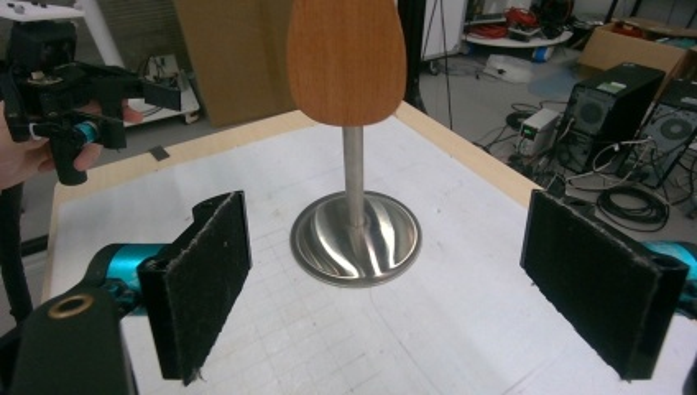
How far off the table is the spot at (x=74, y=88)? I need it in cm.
It's 17.4 cm up.
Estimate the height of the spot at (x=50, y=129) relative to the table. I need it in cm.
It's 17.4 cm up.
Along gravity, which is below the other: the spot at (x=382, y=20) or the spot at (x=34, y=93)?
The spot at (x=34, y=93) is lower.
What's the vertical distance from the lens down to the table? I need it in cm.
It's 29.6 cm up.
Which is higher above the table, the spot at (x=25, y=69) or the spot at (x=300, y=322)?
The spot at (x=25, y=69) is higher.
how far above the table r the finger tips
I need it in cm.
The drop is 21.9 cm.
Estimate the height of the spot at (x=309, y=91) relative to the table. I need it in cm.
It's 19.9 cm up.
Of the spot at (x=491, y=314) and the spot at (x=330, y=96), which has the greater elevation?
The spot at (x=330, y=96) is higher.
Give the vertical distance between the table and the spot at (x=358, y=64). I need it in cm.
It's 21.7 cm up.
